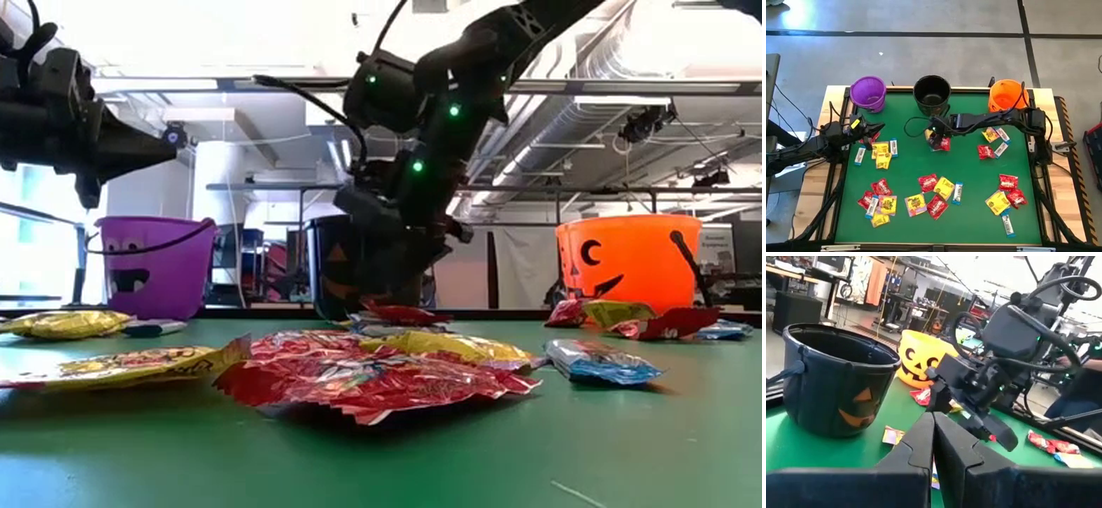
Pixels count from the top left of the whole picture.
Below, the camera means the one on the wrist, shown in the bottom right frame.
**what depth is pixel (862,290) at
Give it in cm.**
411.2 centimeters.

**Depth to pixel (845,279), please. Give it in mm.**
3598 millimeters.

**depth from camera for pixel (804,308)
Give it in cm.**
302.1 centimeters.

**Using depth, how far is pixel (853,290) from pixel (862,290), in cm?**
15.2 centimeters.

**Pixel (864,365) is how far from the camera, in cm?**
27.2 centimeters.

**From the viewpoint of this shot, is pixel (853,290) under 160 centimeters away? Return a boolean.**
False

